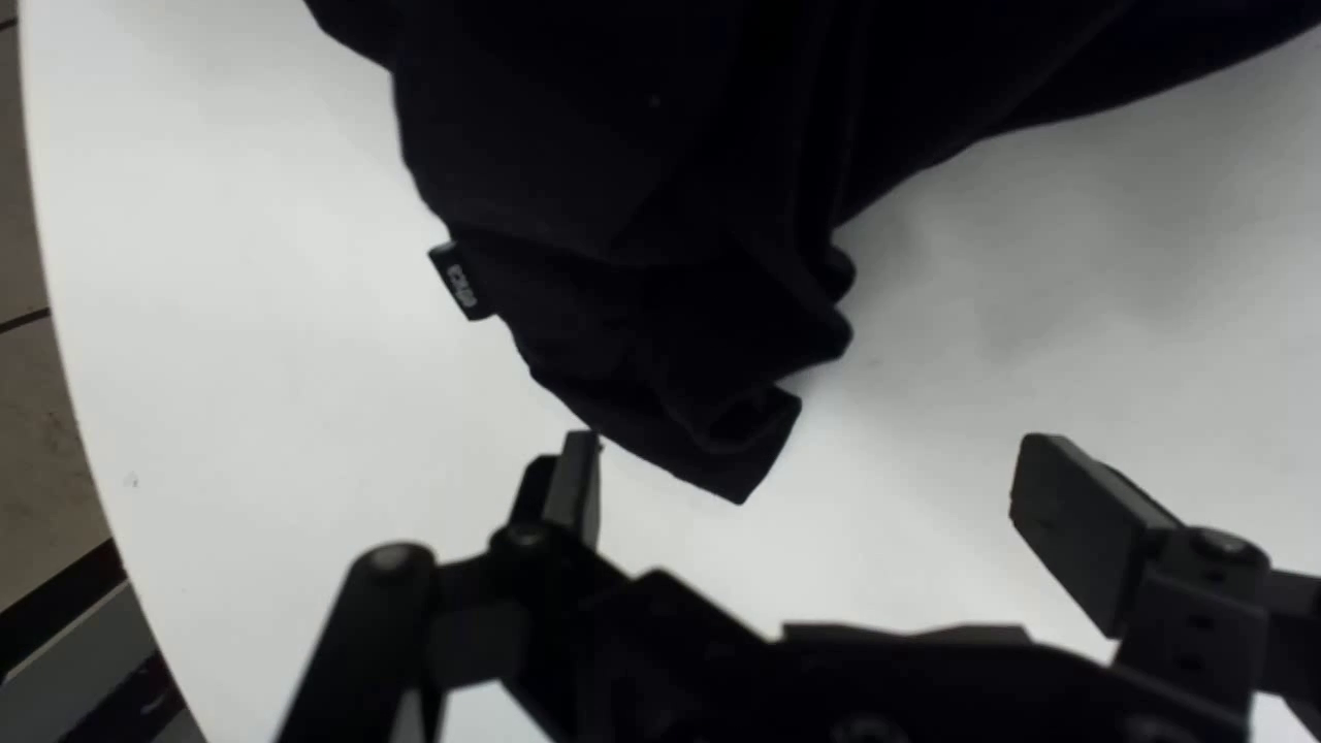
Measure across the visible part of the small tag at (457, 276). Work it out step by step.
Physical size ≈ 2.3 cm
Edge pixels: (441, 245), (480, 319)
Size in pixels = √((480 - 441)² + (319 - 245)²) = 84 px
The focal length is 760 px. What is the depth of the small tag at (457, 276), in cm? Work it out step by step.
Distance from the camera = focal length · physical size / size in pixels = 760 · 2.3 / 84 = 20.8 cm
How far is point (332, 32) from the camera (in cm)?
17.8
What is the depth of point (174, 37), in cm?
21.3
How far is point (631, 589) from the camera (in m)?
0.096
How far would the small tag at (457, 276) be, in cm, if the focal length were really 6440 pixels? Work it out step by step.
Distance from the camera = focal length · physical size / size in pixels = 6440 · 2.3 / 84 = 176.3 cm
